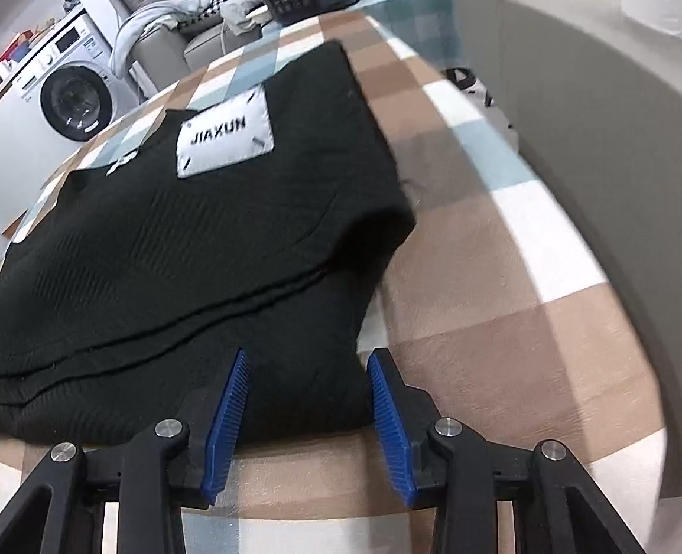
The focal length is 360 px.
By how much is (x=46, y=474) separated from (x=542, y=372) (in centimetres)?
15.4

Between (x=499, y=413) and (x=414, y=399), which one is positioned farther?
(x=499, y=413)

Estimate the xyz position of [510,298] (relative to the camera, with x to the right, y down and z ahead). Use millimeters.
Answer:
(70, 9, 138)

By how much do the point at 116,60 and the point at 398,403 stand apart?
1900 mm

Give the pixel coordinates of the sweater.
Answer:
[184,247]

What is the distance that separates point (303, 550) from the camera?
10.1 cm

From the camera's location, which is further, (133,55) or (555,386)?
(133,55)

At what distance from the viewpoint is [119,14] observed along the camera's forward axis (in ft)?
4.084

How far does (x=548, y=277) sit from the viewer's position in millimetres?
136

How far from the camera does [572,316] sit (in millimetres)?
123

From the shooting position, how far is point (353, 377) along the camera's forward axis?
5.01 inches

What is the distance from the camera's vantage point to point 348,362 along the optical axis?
0.132 meters

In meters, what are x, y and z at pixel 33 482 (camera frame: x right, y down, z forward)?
(-0.064, 0.045, 0.046)

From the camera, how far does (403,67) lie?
277 mm

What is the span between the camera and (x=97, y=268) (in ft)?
0.649

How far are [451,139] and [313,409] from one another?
17.2 centimetres

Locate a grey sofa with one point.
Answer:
(614,146)

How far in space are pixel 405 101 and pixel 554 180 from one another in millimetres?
158

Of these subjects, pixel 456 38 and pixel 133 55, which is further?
pixel 133 55
